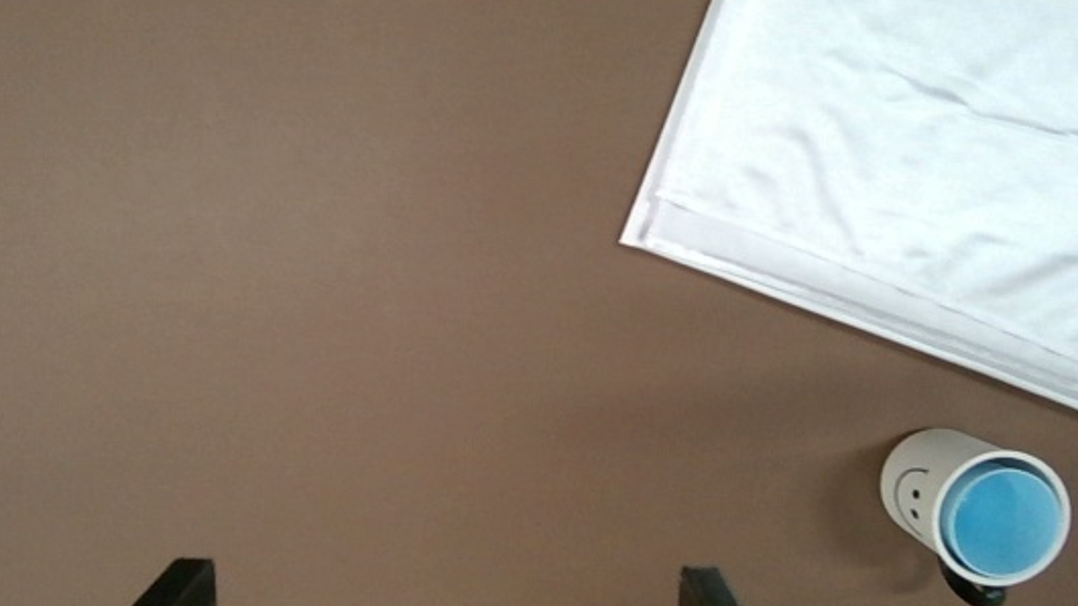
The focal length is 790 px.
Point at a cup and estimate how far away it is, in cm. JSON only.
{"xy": [987, 505], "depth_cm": 52.5}
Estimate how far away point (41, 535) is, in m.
0.614
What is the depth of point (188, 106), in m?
0.592
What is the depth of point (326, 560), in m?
0.618
